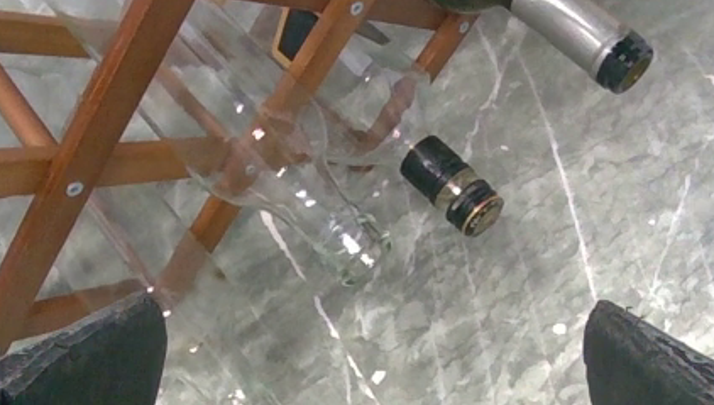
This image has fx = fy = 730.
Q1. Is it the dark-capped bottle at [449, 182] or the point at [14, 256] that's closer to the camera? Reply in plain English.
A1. The point at [14, 256] is in front.

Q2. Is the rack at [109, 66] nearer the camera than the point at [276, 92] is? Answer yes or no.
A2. yes

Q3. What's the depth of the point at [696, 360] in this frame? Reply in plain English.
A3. Estimated at 10.4 centimeters.

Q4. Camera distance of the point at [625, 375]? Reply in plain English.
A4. 11.8 centimeters or so.

